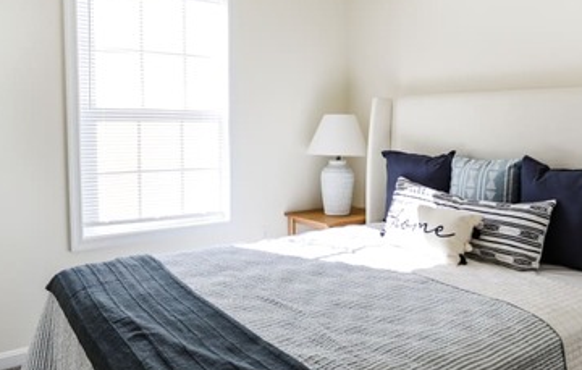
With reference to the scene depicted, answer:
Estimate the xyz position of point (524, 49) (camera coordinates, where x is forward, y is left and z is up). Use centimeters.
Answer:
(257, -121, 71)

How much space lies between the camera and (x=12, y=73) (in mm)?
2505

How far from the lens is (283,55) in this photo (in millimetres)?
3378

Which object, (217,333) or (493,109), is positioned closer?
(217,333)

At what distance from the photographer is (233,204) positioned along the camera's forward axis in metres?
3.27

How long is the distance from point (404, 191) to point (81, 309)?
1.58 m

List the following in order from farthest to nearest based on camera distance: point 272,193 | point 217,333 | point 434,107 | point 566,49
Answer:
point 272,193 → point 434,107 → point 566,49 → point 217,333

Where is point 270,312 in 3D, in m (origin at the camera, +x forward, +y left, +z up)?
(1.63, 0.06, -0.40)

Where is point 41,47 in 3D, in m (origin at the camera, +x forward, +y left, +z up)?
(2.57, 1.27, 0.70)

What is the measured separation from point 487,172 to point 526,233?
429 millimetres

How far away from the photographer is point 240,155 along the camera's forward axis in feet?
10.7

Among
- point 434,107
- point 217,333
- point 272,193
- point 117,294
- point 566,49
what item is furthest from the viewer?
point 272,193

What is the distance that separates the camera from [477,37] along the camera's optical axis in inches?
110

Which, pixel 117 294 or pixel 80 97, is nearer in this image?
pixel 117 294

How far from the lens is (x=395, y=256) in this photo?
2290 millimetres

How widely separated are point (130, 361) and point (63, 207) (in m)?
1.63

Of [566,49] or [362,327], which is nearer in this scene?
[362,327]

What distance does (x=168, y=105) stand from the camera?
3027 millimetres

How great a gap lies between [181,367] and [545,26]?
231 cm

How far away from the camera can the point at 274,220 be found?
347 centimetres

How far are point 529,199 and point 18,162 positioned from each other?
8.04ft

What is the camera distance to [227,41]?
10.3ft

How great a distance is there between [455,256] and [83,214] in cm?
194
